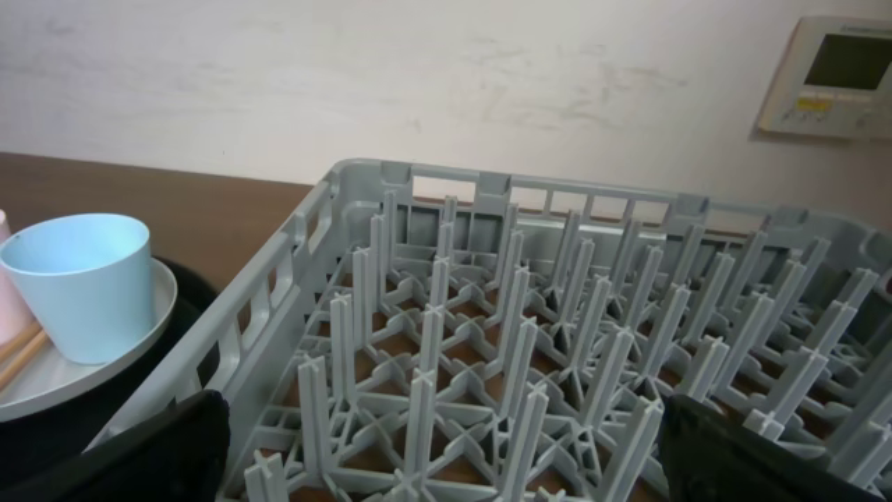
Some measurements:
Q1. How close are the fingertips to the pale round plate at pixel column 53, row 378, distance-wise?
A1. 32.9 centimeters

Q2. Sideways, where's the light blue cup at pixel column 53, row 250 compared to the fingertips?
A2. left 26.2 centimeters

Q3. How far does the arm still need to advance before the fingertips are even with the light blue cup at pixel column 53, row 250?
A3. 19.9 centimeters

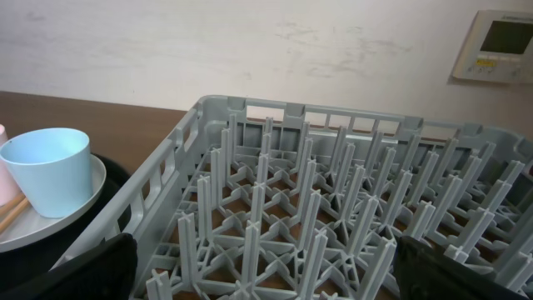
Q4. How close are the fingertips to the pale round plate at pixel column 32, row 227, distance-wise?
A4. 32.7 centimeters

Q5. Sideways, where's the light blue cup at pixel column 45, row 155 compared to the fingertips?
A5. left 25.5 centimeters

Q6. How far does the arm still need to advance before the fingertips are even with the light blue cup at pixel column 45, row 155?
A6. 20.5 centimeters

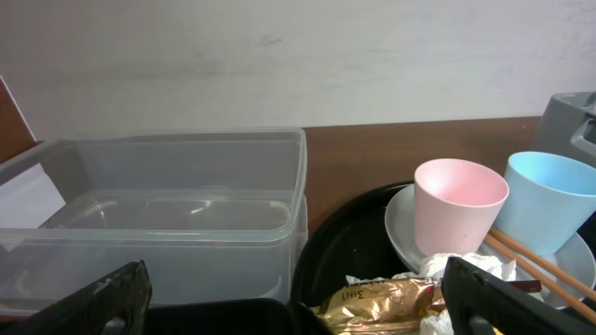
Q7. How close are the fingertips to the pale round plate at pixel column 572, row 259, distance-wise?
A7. 32.6 centimeters

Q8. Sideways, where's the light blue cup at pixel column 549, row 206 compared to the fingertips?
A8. right 22.6 centimeters

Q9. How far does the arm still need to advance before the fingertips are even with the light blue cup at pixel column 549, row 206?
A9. 15.6 centimeters

